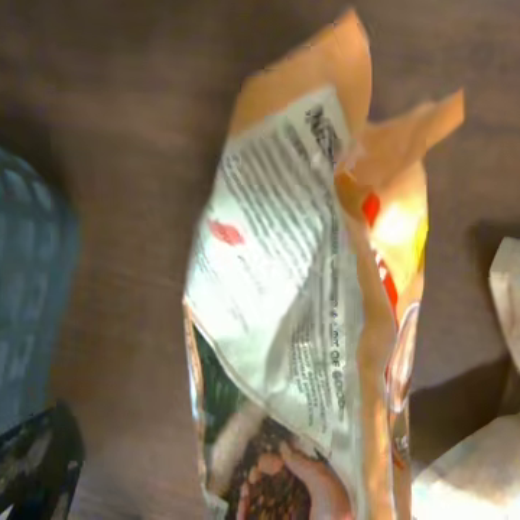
The straight-line distance between the gripper tips and the snack bag seen at x=304, y=289 is 7.7 centimetres.
